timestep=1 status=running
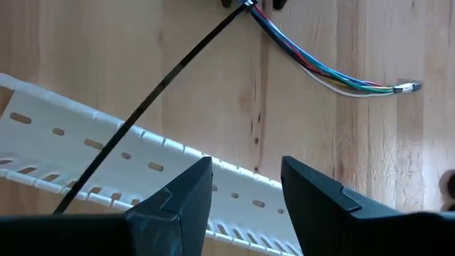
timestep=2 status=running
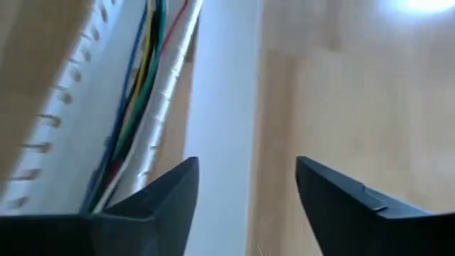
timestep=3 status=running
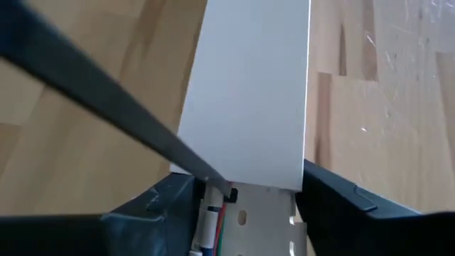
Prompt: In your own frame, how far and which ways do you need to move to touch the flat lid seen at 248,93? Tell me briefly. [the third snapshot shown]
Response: 0.002 metres left, 0.036 metres up and 0.002 metres forward from the fingertips.

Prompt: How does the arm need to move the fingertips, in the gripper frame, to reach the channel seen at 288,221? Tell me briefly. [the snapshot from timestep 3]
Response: Move the gripper 0.013 metres right, 0.009 metres down and 0.025 metres back.

